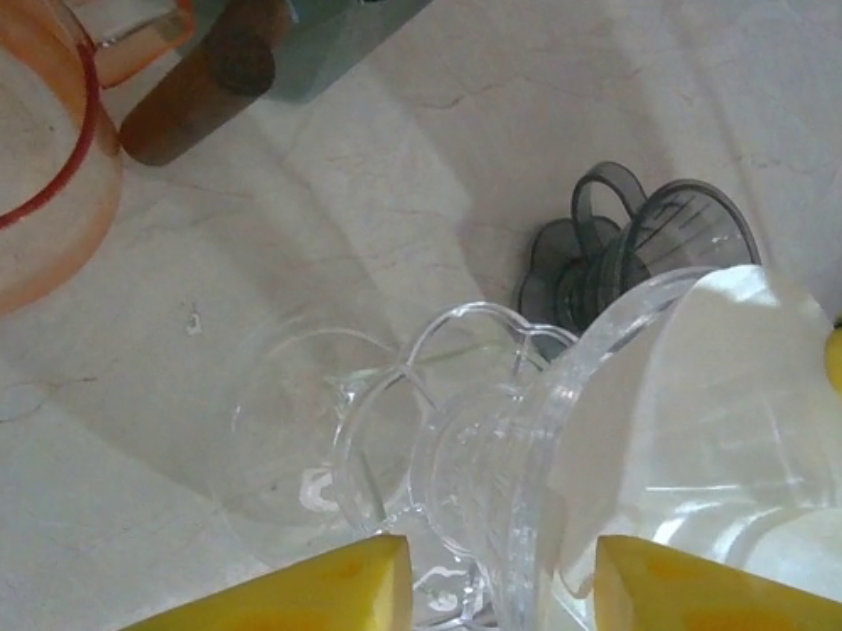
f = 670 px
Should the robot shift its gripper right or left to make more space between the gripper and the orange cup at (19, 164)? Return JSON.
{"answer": "right"}
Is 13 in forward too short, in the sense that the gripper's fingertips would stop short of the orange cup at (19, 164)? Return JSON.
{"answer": false}
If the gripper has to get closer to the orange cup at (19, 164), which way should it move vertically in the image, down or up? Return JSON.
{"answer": "up"}
